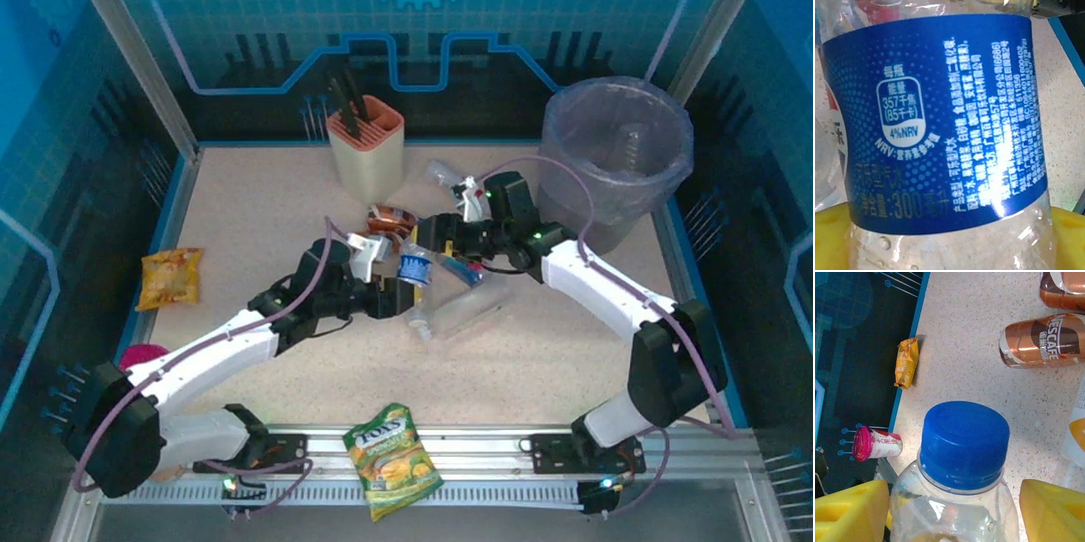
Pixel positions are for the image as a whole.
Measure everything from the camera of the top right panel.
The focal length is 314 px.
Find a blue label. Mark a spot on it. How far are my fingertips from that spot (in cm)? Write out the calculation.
Where the fingertips would meet: at (950, 223), depth: about 9.3 cm
Blue label: at (935, 118), depth: about 5.9 cm
Ahead = object depth - fingertip depth = 5.9 - 9.3 = -3.4 cm
Right of the fingertips: about -0.3 cm
Down from the fingertips: about -3.2 cm
Total distance = sqrt(ahead^2 + right^2 + down^2) = sqrt((-3.4)^2 + (-0.3)^2 + (-3.2)^2) = 4.7 cm
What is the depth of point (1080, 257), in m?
0.06
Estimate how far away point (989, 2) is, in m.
0.06
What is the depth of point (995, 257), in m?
0.06
